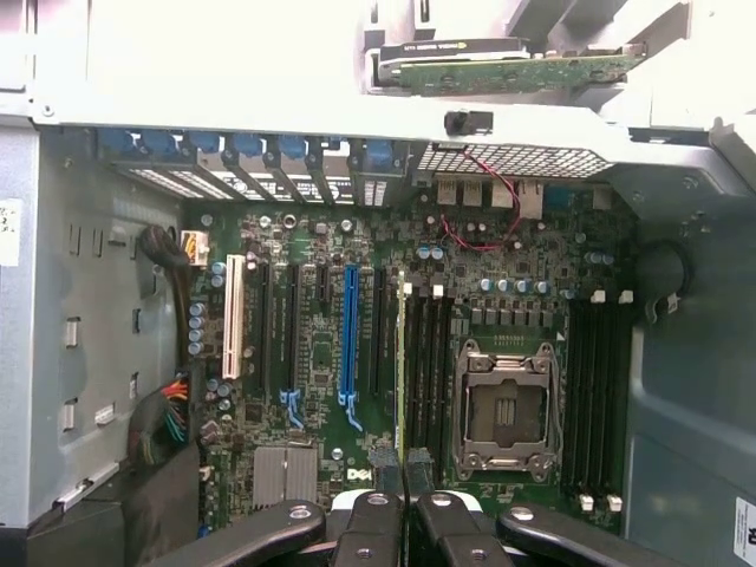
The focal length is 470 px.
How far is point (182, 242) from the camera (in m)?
0.31
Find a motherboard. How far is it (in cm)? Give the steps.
Location: (358, 333)
Edge pixels: (193, 355), (624, 354)
Size in pixels = √((624 - 193)² + (355 - 354)²) = 431 px
Real size ≈ 31.4 cm
Distance from the camera = focal length · real size / size in pixels = 470 · 31.4 / 431 = 34.2 cm
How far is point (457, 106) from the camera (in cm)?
18.6
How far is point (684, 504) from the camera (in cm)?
28.1
